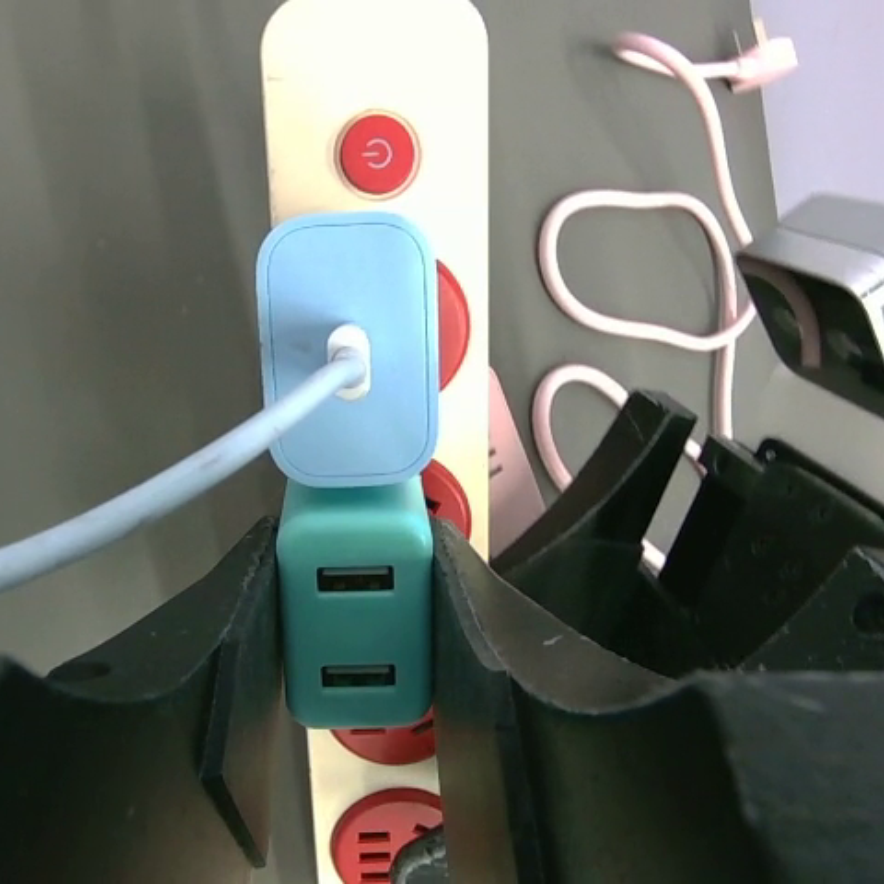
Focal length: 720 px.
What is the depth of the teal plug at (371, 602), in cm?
11.7
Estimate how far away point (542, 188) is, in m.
0.317
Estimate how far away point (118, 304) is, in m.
0.193
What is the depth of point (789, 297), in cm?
16.3
